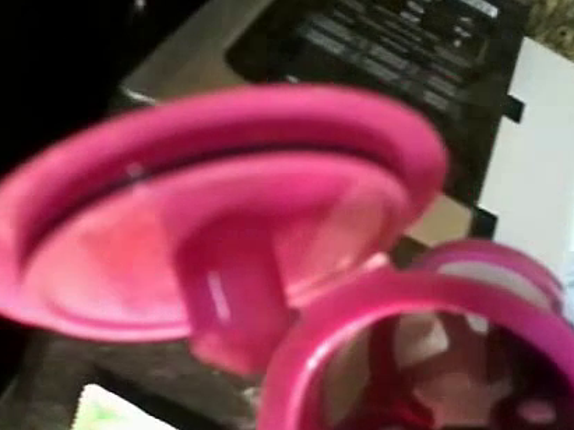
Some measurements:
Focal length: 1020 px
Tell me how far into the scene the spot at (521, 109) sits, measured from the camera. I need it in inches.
16.7 inches
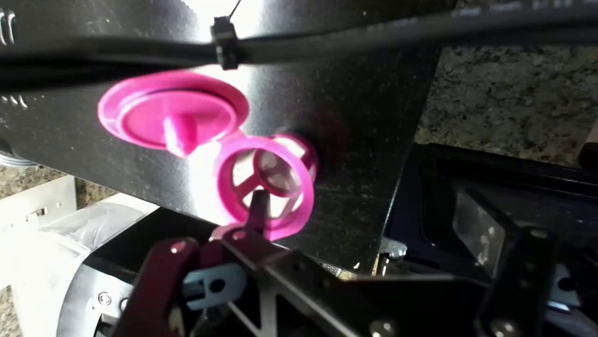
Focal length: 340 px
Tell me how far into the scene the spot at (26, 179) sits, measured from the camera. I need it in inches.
16.0 inches
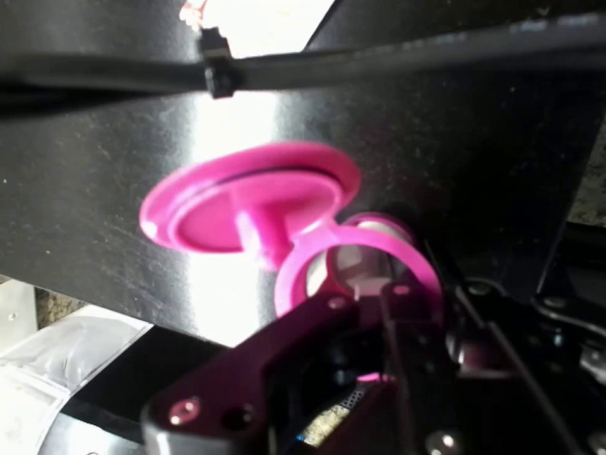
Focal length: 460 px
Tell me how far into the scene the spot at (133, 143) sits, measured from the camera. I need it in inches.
8.1 inches
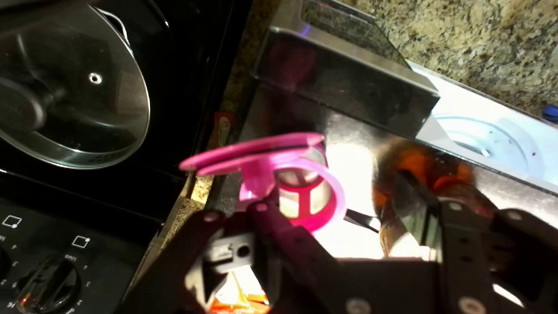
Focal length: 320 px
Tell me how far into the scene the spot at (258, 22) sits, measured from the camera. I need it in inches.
16.7 inches
